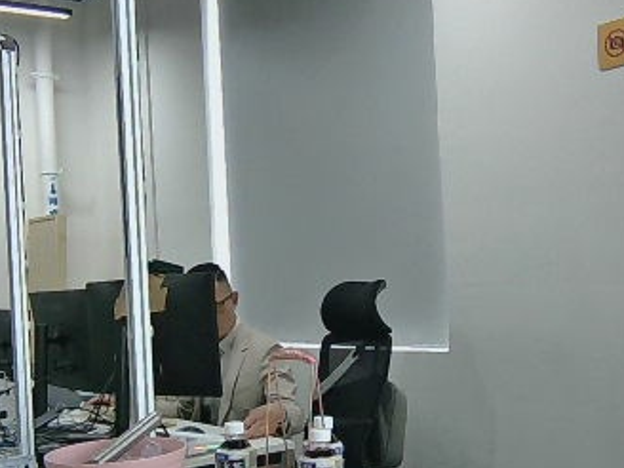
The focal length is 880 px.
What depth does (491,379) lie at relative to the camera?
336.7cm

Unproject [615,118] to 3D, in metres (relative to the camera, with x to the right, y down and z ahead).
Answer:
(1.004, -0.379, 2.947)

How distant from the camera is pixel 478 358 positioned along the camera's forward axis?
11.223 ft

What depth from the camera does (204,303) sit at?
7.201 feet

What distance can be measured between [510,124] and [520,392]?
99.9 cm

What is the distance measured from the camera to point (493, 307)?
3358mm

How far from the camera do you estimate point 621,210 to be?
2.927 metres

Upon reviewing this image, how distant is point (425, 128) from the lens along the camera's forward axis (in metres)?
3.654

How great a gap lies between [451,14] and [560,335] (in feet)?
4.345

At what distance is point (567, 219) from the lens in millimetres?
3090

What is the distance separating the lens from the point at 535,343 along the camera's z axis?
3203 millimetres

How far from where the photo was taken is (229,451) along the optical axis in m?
1.310

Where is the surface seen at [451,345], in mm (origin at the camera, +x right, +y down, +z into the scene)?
(566, 451, 3532)

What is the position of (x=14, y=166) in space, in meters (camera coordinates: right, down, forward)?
(-0.663, -0.149, 1.984)
